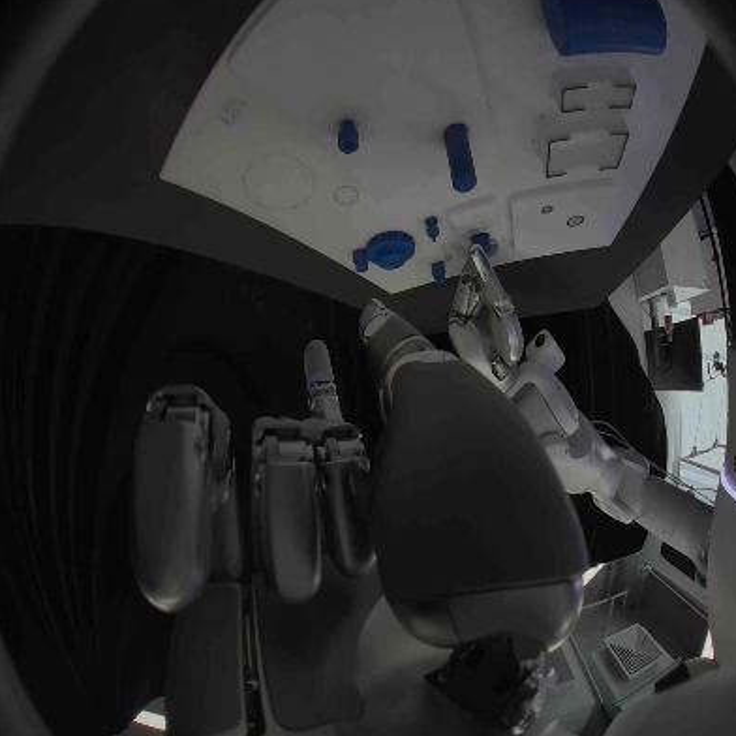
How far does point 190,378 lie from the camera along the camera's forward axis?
24.82 inches

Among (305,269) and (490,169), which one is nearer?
(490,169)

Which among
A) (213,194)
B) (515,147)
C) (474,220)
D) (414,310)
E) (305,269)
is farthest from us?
(414,310)

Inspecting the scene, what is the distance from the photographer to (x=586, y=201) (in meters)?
0.185

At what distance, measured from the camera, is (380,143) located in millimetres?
151

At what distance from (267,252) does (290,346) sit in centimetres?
53.0

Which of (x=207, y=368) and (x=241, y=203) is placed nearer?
(x=241, y=203)

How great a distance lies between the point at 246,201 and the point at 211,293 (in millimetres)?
646

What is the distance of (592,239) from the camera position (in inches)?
9.82

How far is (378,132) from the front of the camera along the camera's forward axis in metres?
0.142

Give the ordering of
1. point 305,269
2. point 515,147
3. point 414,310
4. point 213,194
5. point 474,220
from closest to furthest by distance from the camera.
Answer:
point 515,147, point 213,194, point 474,220, point 305,269, point 414,310

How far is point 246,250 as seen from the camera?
289mm

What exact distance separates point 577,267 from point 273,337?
0.814 meters

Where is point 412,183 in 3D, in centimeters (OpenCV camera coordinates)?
(3.5, -12.3, 18.8)

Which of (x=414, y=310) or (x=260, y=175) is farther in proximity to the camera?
(x=414, y=310)

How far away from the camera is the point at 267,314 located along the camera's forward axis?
786 millimetres

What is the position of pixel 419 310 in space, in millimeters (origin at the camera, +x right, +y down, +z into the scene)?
(126, -113, 605)

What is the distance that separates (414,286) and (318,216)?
0.245 metres

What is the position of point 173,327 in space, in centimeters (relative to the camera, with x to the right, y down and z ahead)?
(-59.2, -10.9, 63.8)

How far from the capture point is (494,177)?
192mm

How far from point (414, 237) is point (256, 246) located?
0.195 meters

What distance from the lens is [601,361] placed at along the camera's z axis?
1029 millimetres

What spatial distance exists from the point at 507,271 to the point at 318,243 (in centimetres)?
31.5
